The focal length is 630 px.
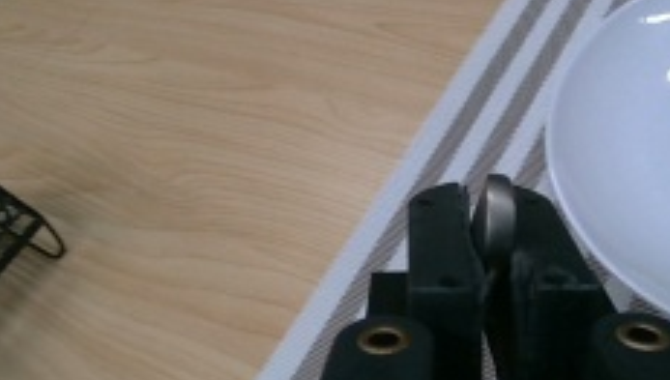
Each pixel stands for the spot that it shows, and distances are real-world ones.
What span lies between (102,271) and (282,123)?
0.123 metres

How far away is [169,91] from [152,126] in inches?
1.15

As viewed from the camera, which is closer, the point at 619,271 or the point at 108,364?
the point at 619,271

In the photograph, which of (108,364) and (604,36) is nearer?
(604,36)

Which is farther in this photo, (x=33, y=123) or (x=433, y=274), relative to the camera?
(x=33, y=123)

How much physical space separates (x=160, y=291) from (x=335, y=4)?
0.683 ft

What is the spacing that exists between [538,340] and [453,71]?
10.88 inches

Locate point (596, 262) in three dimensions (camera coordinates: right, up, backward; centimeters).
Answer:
(10.4, -2.9, -24.0)

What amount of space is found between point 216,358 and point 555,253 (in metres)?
0.235

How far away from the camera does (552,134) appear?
26.0cm

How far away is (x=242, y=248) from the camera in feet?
1.058

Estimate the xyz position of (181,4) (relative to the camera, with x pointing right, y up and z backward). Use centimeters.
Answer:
(-11.1, 13.7, -48.5)

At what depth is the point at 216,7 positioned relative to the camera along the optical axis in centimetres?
46.5

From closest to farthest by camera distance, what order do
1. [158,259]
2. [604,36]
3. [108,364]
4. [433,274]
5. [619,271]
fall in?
[433,274], [619,271], [604,36], [108,364], [158,259]

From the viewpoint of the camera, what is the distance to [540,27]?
327mm

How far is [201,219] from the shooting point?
1.136 ft

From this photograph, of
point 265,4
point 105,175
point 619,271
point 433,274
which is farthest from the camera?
point 265,4

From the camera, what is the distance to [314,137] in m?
0.348

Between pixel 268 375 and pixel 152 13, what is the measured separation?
32.4cm

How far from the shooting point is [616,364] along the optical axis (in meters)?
0.061

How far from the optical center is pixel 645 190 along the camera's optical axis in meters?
0.244

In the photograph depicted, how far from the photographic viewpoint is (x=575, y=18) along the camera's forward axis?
0.320 metres

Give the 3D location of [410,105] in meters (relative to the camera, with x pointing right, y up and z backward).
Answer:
(0.041, 0.045, -0.332)
